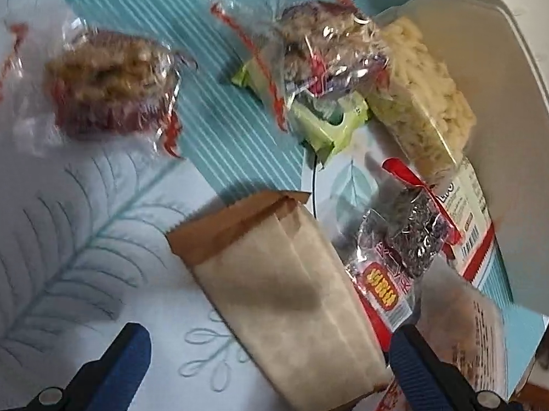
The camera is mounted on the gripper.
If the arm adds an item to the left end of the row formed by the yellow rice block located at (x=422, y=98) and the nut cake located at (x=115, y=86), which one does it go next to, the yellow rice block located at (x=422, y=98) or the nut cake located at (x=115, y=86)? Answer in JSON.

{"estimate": "the nut cake"}

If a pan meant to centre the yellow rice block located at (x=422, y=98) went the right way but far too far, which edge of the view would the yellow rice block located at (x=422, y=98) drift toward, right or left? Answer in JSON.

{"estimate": "left"}

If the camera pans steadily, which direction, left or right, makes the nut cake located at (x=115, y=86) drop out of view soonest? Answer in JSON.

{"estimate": "right"}

